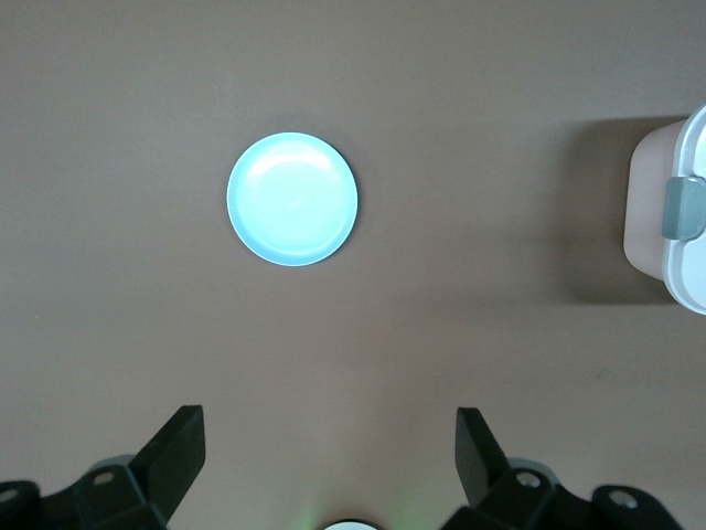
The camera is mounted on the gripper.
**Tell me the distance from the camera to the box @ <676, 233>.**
442 millimetres

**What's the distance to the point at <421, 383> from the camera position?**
659 millimetres

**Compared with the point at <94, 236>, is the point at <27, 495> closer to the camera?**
Yes

